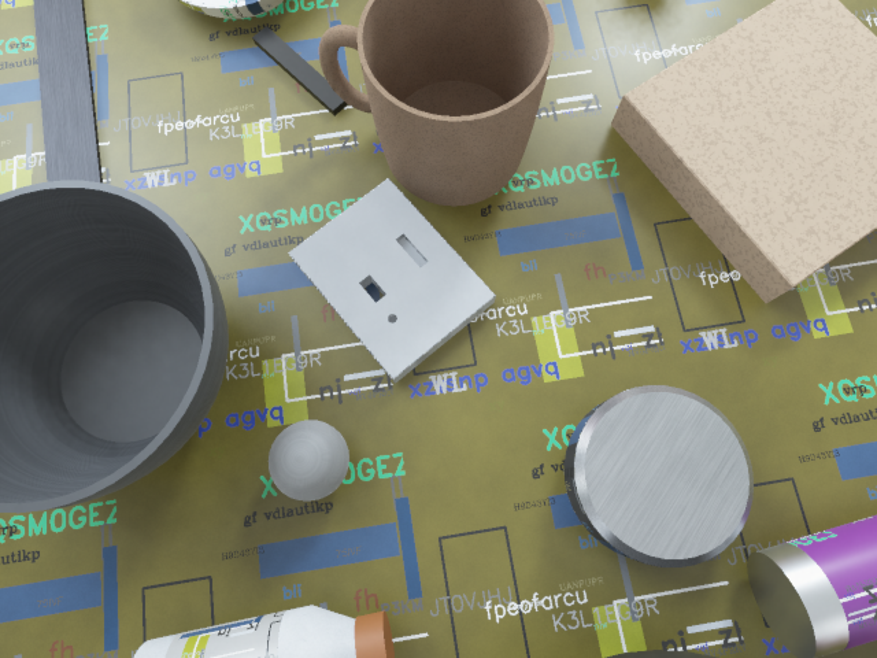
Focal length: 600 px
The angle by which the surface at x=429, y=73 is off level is 85 deg.
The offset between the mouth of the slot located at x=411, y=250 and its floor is 0.5 centimetres.
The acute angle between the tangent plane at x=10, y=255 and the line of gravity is 15 deg.
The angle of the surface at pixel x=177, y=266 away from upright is 26 deg.
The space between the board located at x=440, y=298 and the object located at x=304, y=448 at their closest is 3.9 centimetres.
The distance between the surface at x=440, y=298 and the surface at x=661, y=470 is 14.2 centimetres.
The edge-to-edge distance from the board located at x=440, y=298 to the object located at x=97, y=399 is 4.9 centimetres.
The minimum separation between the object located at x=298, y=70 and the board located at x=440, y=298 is 6.2 centimetres.
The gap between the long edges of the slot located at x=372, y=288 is 0.8 centimetres.
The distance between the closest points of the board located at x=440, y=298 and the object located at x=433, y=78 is 0.5 centimetres.
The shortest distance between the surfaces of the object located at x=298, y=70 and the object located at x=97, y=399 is 13.1 centimetres.
